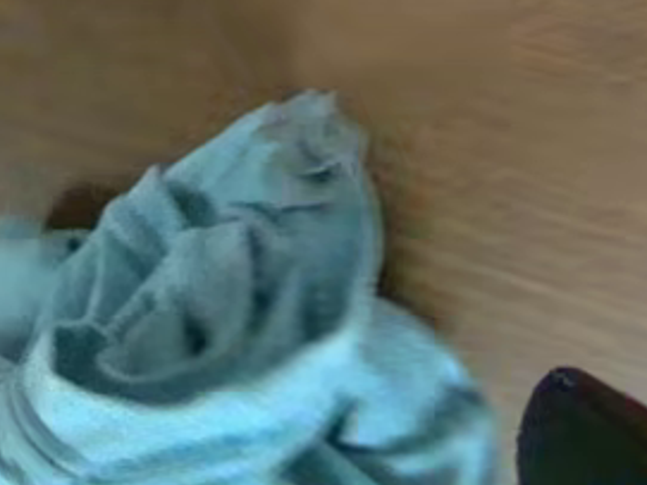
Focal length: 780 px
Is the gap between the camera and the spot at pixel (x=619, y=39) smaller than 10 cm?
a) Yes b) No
b
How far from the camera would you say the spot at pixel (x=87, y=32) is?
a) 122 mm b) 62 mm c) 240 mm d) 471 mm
c
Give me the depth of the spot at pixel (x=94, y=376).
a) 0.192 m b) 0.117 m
a
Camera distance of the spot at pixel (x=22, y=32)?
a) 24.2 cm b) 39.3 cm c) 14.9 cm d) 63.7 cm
a
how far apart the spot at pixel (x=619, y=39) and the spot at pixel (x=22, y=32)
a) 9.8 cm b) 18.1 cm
b
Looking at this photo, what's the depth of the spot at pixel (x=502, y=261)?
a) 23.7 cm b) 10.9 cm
a
